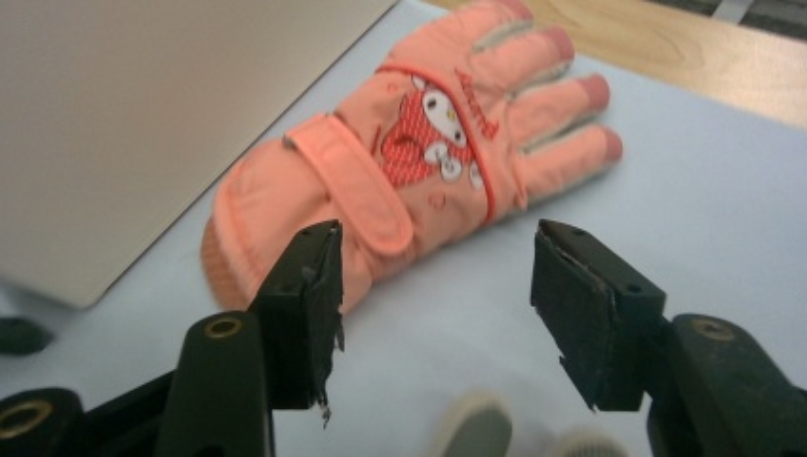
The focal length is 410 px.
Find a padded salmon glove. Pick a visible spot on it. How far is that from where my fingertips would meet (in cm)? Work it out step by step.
Where the fingertips would meet: at (435, 260), depth ≈ 11.2 cm
Padded salmon glove: at (455, 139), depth ≈ 17.7 cm
Forward = object depth - fingertip depth = 17.7 - 11.2 = 6.5 cm
Right of the fingertips ≈ 1.4 cm
Down from the fingertips ≈ -4.7 cm
Total distance = √(forward² + right² + down²) = √(6.5² + 1.4² + (-4.7)²) = 8.1 cm
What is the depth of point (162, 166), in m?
0.20
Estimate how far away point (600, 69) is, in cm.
24.3
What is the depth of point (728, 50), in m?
0.25
